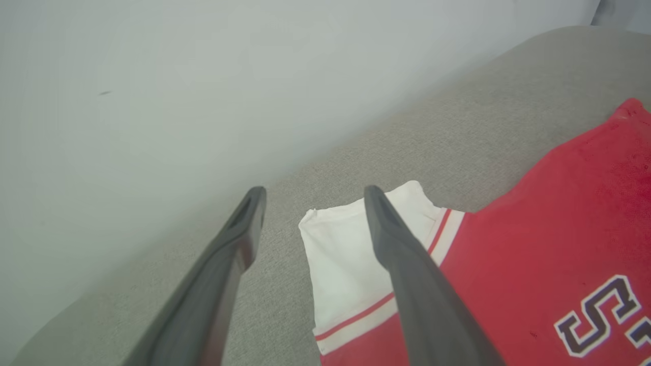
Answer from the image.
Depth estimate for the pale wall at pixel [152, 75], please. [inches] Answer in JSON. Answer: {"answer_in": 13.4}
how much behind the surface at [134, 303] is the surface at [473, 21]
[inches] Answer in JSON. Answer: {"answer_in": 10.7}
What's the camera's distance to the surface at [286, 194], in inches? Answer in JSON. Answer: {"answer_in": 13.3}
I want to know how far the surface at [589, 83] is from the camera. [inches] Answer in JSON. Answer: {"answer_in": 13.0}
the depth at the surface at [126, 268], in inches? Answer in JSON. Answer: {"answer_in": 12.7}
